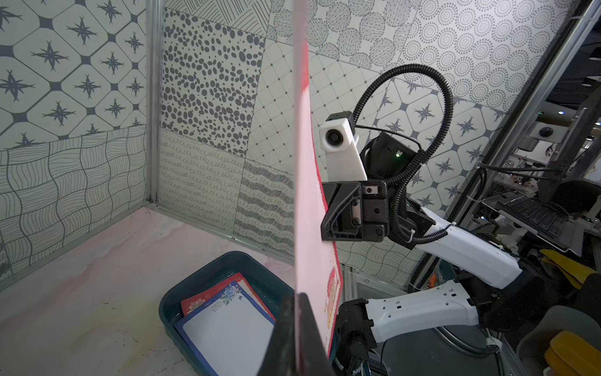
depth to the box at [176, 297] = 494 mm
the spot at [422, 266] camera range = 747 mm
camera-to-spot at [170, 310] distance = 479 mm
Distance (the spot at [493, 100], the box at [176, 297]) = 884 mm
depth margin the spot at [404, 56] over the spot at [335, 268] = 327 mm
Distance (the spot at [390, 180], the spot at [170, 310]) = 512 mm
